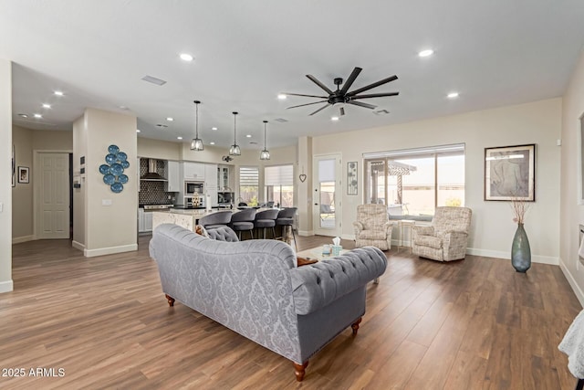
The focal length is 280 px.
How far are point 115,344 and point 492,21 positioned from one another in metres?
4.52

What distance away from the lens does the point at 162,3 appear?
97.4 inches

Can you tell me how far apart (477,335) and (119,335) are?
318cm

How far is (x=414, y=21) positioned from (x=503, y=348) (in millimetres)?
3010

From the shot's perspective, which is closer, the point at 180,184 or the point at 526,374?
the point at 526,374

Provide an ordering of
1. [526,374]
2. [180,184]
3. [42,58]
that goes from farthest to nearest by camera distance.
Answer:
[180,184]
[42,58]
[526,374]

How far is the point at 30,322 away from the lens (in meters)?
2.75

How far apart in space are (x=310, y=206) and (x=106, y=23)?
646 centimetres

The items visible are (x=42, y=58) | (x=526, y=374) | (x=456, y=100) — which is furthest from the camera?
(x=456, y=100)

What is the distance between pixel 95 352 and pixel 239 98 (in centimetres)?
405

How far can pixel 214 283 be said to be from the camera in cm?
236

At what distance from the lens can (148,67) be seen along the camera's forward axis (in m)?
3.71

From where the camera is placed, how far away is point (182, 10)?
2.57 metres

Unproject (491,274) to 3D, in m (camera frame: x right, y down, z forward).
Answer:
(3.09, 1.23, 4.36)

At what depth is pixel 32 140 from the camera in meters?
7.48

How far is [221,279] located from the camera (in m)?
2.27

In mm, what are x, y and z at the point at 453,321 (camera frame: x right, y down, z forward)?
(1589, 1242, 2773)

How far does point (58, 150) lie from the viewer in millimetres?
7688

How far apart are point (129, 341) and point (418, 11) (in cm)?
390

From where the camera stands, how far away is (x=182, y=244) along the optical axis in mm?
2613

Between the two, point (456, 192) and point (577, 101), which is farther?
point (456, 192)

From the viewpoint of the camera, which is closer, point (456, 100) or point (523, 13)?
point (523, 13)

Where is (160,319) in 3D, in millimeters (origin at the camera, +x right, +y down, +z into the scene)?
(-1326, 1248, 2828)
